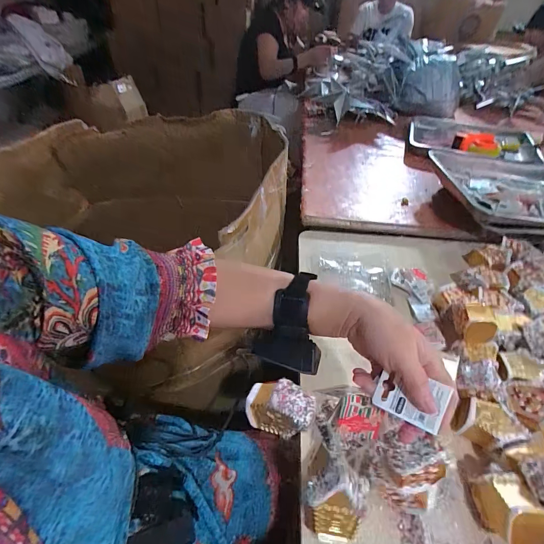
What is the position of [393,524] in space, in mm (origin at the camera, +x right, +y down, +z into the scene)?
(153, 319, 407)

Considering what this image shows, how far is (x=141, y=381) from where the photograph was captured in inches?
23.41

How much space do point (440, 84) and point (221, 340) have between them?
1413 mm

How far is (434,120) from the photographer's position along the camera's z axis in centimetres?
130.2

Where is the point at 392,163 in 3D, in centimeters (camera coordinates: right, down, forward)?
(41.0, -36.8, 109.5)

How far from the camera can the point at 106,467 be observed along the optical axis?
0.23 meters

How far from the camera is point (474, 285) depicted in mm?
670

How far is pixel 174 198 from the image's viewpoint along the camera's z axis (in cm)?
113.6

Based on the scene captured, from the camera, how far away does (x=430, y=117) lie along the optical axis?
1327mm

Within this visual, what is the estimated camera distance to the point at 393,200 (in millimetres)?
911

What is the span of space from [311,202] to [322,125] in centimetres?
53.9

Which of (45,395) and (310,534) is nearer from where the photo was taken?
(45,395)

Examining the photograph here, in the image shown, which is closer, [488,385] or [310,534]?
[310,534]

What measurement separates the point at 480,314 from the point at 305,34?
2.14 meters

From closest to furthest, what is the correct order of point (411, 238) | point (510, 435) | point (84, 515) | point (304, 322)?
point (84, 515) → point (304, 322) → point (510, 435) → point (411, 238)

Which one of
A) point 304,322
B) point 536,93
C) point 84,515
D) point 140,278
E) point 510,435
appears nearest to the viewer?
point 84,515

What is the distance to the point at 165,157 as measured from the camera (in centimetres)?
103.9

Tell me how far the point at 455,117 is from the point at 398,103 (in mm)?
257

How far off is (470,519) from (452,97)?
1.58 meters

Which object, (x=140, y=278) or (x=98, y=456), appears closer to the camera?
(x=98, y=456)

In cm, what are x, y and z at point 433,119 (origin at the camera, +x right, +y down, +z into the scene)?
(65.7, -62.0, 131.3)

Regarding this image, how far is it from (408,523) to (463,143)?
1.20m

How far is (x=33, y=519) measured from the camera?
0.665ft
